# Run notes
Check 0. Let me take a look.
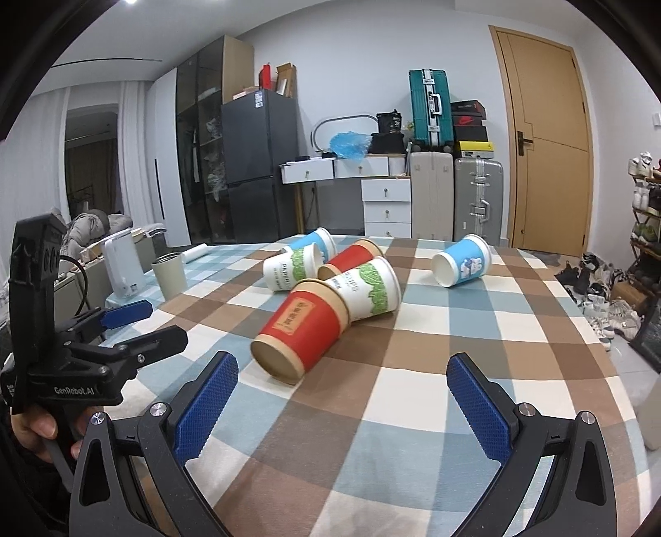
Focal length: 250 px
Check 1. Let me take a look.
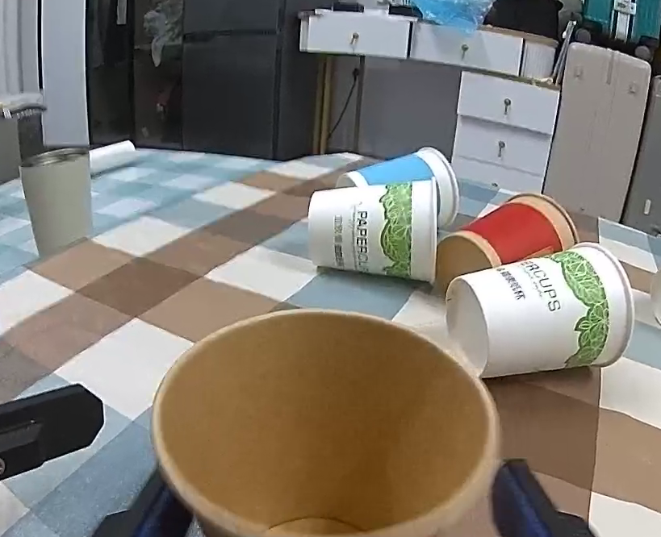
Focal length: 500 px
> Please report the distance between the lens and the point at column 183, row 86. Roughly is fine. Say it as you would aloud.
eight feet
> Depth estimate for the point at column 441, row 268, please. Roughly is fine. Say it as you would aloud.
one foot
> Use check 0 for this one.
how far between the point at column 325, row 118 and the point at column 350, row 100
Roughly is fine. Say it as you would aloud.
one foot
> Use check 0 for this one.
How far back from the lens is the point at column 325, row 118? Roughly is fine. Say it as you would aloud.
seven feet
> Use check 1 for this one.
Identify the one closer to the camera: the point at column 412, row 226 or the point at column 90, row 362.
the point at column 90, row 362
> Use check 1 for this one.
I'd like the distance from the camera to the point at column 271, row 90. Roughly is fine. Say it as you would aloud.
seven feet
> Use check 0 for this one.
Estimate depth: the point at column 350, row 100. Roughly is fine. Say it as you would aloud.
seven feet
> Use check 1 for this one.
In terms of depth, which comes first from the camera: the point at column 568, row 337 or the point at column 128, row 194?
the point at column 568, row 337
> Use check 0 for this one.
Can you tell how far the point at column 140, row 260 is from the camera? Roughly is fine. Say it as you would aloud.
three feet
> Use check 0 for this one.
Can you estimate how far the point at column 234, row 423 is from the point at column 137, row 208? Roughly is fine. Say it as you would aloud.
thirteen feet
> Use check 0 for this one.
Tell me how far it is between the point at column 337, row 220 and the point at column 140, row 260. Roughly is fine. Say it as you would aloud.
six feet
